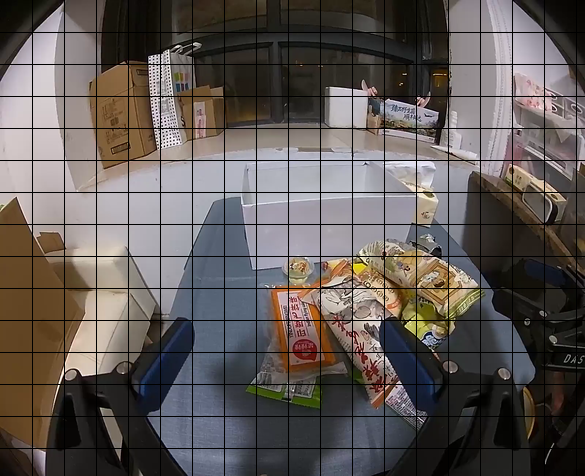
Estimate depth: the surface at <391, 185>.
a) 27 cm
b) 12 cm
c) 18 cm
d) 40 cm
d
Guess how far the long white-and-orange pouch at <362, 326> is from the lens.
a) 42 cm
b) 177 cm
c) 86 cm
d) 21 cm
d
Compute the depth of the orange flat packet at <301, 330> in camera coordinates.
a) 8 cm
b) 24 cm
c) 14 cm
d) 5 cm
b
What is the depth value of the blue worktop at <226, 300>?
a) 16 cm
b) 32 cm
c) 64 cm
b
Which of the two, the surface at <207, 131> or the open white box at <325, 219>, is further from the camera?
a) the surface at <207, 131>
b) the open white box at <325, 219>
a
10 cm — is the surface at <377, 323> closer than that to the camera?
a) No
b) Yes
a
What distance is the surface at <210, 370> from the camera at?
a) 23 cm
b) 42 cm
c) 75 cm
a
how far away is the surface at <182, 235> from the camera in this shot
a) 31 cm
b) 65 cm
b
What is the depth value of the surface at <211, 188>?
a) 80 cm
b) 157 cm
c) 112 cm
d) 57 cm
d
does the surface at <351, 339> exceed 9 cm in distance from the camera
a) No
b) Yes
b
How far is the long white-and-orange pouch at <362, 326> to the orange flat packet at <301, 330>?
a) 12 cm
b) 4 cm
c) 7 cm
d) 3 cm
c
